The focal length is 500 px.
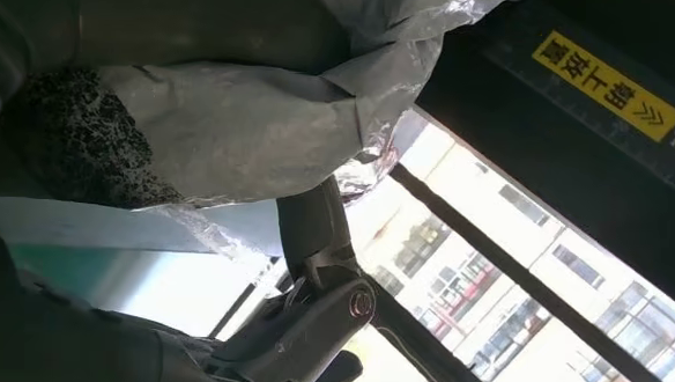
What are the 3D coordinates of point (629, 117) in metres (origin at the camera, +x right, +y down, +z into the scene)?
(0.171, -0.043, 0.295)

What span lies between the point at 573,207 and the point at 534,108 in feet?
0.215

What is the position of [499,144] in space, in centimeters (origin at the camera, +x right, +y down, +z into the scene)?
(10.3, -2.9, 31.8)

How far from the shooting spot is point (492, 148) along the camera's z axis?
0.319m

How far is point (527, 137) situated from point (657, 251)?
9.7 cm

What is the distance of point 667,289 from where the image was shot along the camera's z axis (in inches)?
10.96

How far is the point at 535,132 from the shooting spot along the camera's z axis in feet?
1.022

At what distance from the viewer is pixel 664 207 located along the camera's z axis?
11.14 inches

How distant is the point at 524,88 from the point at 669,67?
7.9 centimetres

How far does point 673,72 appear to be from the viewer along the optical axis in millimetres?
290

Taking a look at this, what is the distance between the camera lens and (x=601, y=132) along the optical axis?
0.980 ft

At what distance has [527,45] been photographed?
318mm

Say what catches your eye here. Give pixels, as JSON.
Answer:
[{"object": "parcel", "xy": [301, 98]}]

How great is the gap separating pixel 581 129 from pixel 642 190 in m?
0.049

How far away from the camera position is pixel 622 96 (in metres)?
0.297
